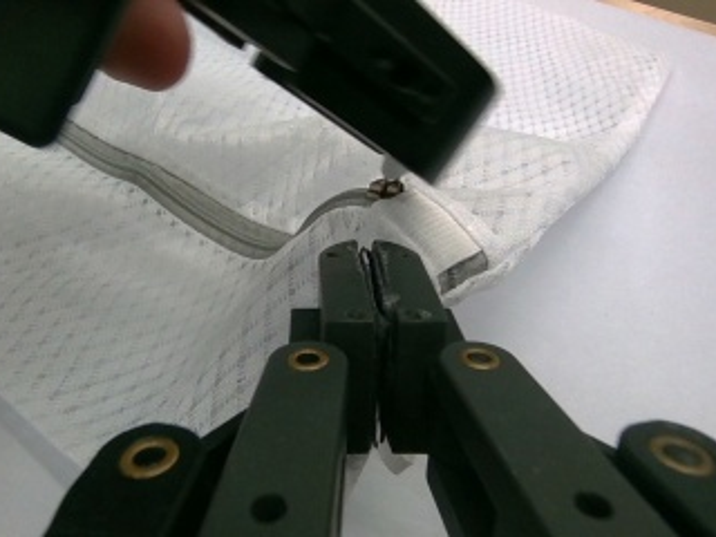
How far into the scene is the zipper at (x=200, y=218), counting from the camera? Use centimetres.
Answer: 18.7
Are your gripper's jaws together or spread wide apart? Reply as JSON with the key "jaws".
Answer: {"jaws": "together"}
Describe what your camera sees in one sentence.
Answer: A dark gripper with brass-coloured rings at its joints is at a white mesh fabric item with a grey zipper on a pale surface, while another dark device and part of a fingertip show at the top.
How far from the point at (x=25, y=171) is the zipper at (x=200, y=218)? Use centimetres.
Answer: 8.1
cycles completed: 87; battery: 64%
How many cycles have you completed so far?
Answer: 87 cycles
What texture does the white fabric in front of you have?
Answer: It has a mesh texture with a grid of small holes.
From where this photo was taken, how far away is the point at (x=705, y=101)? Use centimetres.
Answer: 28.2
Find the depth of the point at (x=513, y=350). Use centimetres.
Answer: 16.4
